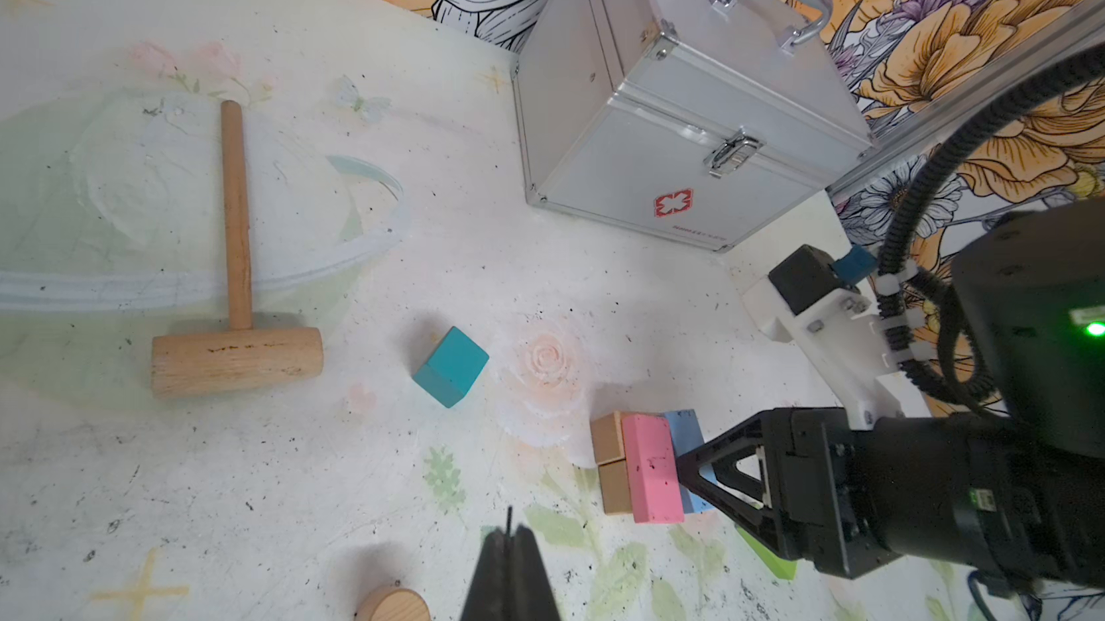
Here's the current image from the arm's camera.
Q: Would a hand coming straight in from the right edge of the frame pass the pink brick at pixel x=648, y=439's horizontal position before reaching the teal cube at pixel x=445, y=375's?
A: yes
Q: After a horizontal flip of the image, would the teal cube at pixel x=445, y=375 sit on the right side of the pink brick at pixel x=648, y=439?
A: yes
